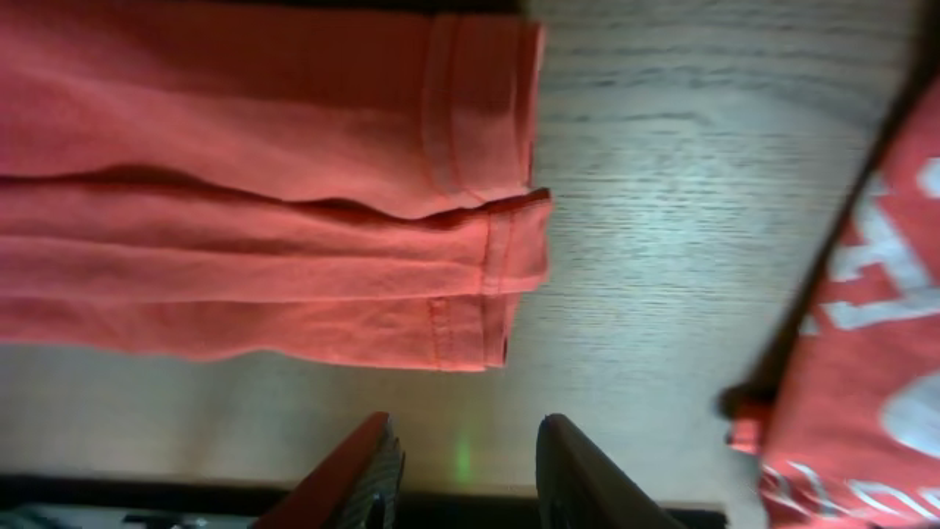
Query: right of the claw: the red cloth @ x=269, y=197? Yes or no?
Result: no
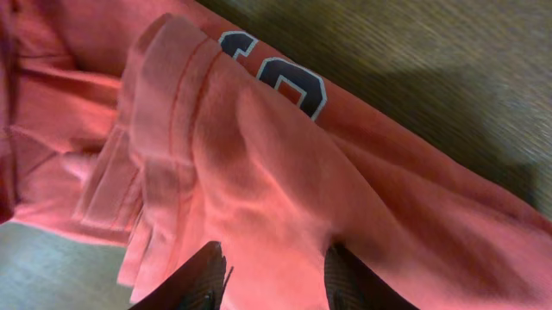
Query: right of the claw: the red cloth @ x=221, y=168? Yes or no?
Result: no
